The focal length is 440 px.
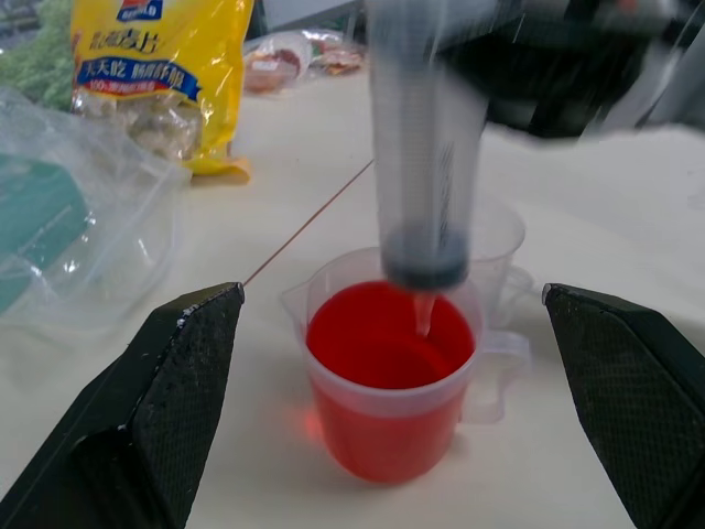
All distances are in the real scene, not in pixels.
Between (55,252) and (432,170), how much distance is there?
31.2cm

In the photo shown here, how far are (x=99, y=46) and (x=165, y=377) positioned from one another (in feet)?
1.646

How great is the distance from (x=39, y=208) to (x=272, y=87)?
1.199 feet

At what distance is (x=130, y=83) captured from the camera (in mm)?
431

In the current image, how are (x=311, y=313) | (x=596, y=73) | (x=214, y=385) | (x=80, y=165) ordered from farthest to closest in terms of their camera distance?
(x=80, y=165) > (x=311, y=313) > (x=596, y=73) > (x=214, y=385)

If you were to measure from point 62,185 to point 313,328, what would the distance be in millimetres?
287

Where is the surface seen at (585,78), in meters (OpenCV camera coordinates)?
(0.070, -0.055, 0.128)

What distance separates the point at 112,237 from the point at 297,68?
1.357ft

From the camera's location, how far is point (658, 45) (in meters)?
0.127

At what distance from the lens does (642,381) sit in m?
0.068

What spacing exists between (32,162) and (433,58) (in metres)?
0.400

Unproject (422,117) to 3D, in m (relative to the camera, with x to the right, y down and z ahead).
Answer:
(0.019, -0.039, 0.114)

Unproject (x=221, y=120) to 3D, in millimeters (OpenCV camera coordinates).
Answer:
(-135, -152, 458)

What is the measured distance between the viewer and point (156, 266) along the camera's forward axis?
0.376 meters

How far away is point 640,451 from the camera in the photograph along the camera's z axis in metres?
0.068

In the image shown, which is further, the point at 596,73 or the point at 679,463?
the point at 596,73

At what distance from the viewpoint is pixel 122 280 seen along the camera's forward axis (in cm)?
35.5

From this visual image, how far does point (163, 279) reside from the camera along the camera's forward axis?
14.39 inches

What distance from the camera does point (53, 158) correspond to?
0.382 metres

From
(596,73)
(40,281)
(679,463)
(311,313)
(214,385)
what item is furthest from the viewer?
(40,281)

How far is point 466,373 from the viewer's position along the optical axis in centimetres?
18.2

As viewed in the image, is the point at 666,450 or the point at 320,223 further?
the point at 320,223

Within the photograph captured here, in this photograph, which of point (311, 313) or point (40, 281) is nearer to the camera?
point (311, 313)
